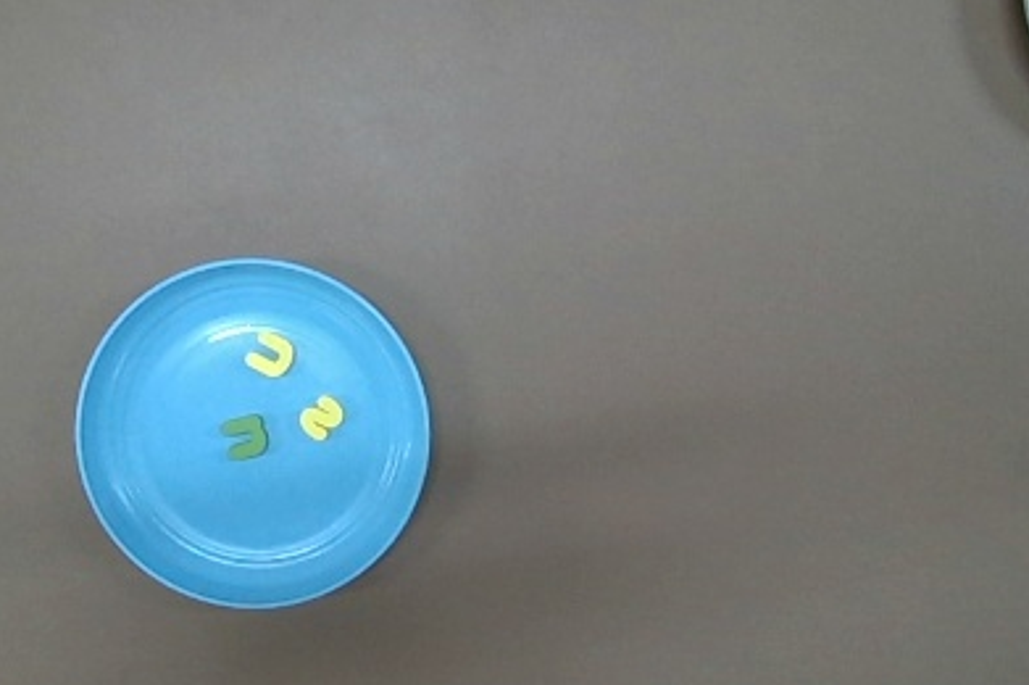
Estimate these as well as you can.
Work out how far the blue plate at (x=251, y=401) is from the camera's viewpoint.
58.6 cm
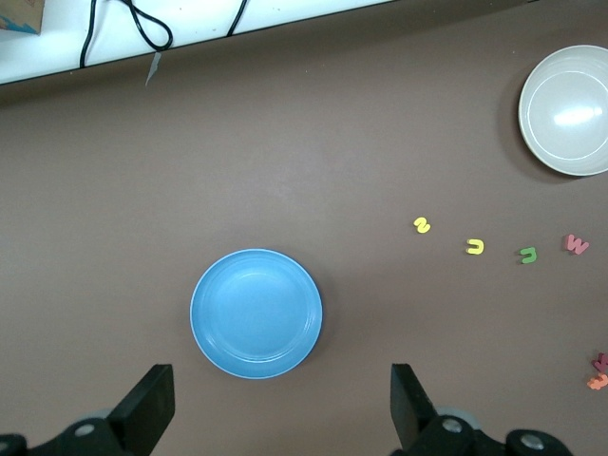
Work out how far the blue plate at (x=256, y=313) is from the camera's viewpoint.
56.7 cm
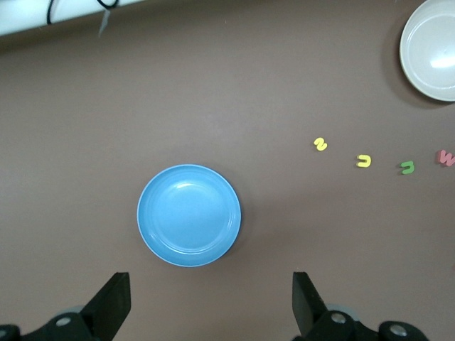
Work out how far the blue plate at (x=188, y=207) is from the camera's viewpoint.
53.9 cm
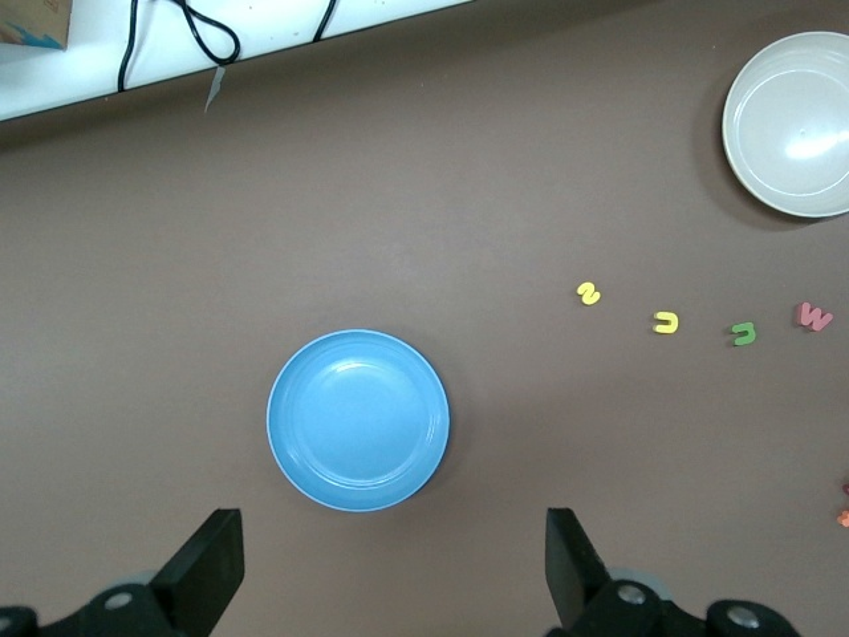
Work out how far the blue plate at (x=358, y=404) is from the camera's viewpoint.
57.1 cm
